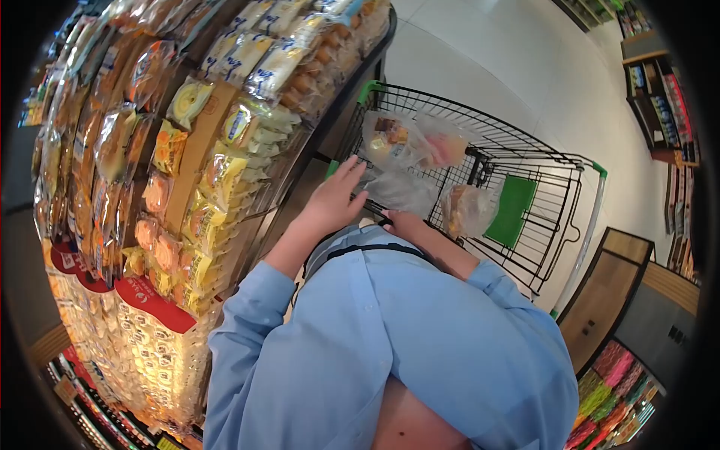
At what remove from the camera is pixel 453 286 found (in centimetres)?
28.4

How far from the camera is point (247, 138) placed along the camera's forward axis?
1.343 feet

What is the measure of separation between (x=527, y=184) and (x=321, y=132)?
2.434ft

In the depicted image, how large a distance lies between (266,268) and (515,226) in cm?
79.2

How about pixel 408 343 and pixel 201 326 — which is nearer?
pixel 408 343

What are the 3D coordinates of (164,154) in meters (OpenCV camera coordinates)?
(-0.412, -0.140, 0.349)

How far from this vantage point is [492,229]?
0.761 m

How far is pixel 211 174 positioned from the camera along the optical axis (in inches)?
15.21

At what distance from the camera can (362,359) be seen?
213mm

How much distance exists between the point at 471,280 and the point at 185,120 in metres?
0.656

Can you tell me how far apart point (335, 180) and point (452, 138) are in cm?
55.6

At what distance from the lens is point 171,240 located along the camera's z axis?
1.323ft

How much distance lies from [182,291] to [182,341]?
0.607ft

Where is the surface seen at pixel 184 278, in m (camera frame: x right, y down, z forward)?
(-0.439, 0.148, 0.454)

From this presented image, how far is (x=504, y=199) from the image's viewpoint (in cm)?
73.4

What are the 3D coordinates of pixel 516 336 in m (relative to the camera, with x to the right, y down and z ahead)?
(0.186, 0.136, 0.196)

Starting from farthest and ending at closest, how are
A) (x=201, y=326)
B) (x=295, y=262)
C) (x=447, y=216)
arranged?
(x=447, y=216) > (x=201, y=326) > (x=295, y=262)

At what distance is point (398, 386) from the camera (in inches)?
7.20

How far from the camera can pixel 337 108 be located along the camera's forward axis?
67.1 cm

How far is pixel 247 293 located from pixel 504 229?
82.0 centimetres

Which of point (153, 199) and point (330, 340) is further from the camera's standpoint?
point (153, 199)

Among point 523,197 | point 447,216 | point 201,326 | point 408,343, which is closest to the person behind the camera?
point 408,343
